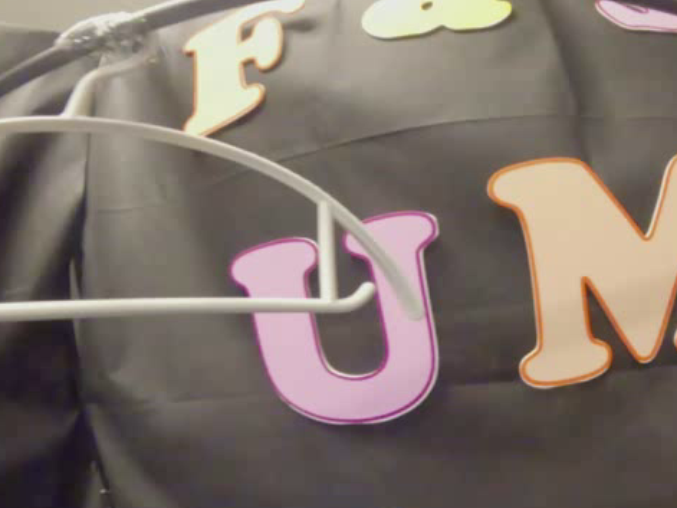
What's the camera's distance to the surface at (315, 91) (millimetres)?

687 mm

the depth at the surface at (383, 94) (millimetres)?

639 mm

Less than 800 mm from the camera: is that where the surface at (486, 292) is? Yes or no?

yes

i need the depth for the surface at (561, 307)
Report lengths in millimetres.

485 mm

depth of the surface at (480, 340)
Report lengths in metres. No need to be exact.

0.52 m

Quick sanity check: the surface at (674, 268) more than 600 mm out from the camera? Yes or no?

no

